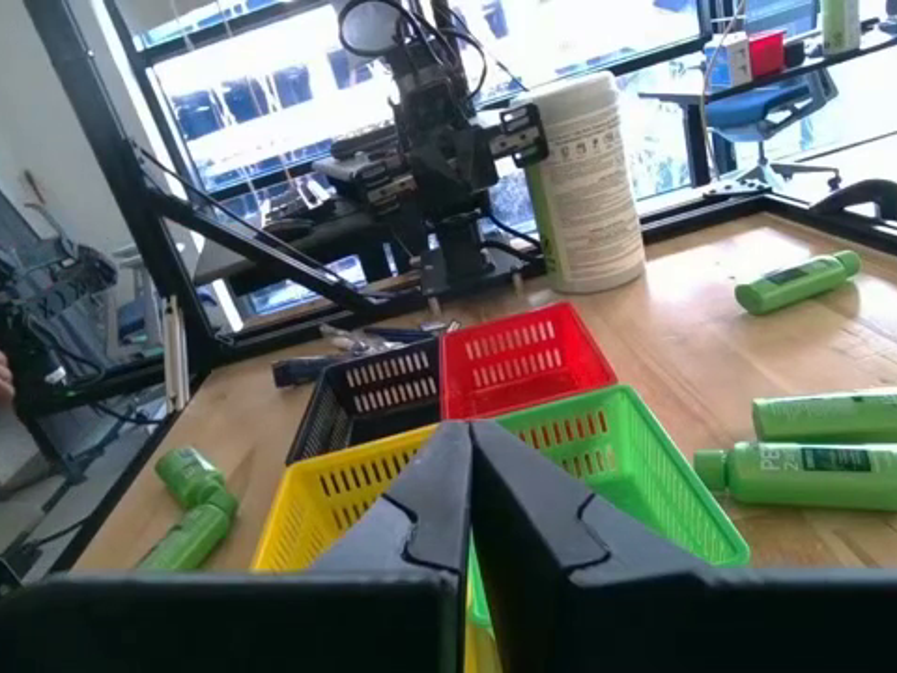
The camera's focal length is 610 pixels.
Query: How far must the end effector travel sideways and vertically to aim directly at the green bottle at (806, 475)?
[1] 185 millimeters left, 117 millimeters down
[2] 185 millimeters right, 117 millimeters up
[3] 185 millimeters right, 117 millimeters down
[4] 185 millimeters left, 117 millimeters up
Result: 3
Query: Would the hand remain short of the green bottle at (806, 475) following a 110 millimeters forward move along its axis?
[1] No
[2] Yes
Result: 2
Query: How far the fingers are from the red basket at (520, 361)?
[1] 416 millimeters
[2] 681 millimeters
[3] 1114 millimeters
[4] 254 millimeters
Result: 1
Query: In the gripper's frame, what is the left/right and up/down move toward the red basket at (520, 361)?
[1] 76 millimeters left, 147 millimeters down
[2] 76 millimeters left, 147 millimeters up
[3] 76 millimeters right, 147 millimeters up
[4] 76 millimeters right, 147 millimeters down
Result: 4
